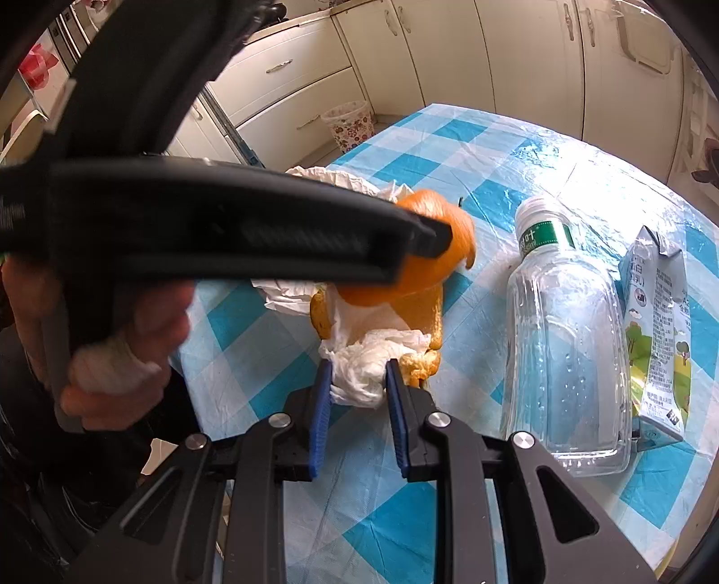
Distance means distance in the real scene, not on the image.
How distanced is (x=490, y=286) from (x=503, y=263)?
0.076 ft

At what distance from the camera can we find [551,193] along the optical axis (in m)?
0.193

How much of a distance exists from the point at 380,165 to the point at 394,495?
1.008 ft

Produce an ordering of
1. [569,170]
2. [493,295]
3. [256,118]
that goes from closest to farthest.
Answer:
[493,295] < [569,170] < [256,118]

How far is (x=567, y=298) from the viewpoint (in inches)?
3.70

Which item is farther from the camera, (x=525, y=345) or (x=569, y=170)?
(x=569, y=170)

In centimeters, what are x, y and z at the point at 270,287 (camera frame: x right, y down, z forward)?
(-6.1, -0.9, 18.0)

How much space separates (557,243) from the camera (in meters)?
0.117

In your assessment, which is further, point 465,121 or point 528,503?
point 465,121

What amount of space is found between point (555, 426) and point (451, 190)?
0.215 meters

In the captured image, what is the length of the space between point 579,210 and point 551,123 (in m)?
0.892

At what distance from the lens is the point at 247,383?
18.4 cm

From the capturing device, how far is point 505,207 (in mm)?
202

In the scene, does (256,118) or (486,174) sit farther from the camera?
(256,118)

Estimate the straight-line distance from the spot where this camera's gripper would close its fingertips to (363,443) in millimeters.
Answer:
44

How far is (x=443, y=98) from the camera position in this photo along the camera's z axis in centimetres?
93.5

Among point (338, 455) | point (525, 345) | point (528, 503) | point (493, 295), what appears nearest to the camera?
point (528, 503)

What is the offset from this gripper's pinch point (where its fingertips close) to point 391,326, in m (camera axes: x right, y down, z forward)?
(0.014, -0.024, 0.007)

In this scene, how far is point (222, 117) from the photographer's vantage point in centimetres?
71.2

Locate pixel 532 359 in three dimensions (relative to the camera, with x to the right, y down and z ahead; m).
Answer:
(0.069, 0.023, 0.094)

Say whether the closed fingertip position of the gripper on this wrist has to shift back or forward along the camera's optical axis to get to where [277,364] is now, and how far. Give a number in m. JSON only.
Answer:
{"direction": "forward", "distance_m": 0.057}

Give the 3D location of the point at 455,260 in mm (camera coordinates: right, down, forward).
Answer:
(48, -20, 133)

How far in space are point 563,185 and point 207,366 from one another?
0.361 m

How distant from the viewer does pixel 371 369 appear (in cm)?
11.5

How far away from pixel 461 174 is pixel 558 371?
8.58 inches

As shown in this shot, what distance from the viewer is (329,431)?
0.491 ft

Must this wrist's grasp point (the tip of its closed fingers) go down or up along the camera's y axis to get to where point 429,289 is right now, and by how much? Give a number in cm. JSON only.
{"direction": "up", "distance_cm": 4.3}
